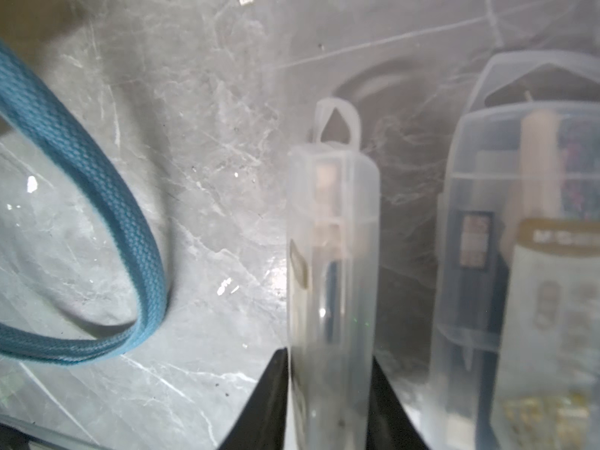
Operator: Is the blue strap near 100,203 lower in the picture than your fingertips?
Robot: No.
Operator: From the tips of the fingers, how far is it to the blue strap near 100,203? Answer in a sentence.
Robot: The gap is 10.0 cm.
